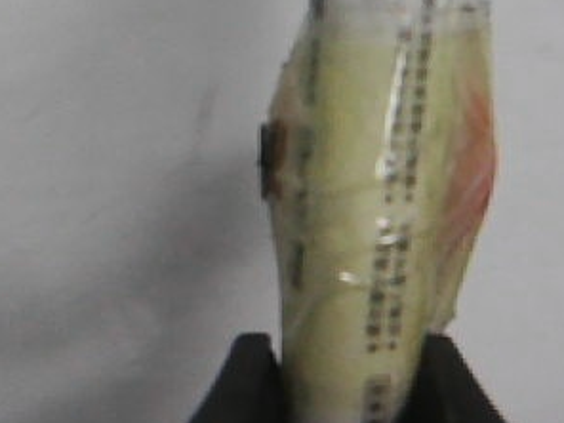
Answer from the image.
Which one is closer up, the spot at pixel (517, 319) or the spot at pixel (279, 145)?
the spot at pixel (279, 145)
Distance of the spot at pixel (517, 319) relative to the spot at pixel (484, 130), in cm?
11.3cm
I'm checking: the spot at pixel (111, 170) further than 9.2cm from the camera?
yes
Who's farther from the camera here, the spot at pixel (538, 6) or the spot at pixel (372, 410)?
the spot at pixel (538, 6)
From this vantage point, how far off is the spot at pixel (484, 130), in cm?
10.5cm
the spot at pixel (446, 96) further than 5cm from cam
yes
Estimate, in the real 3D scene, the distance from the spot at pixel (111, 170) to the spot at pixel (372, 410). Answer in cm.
8.8cm
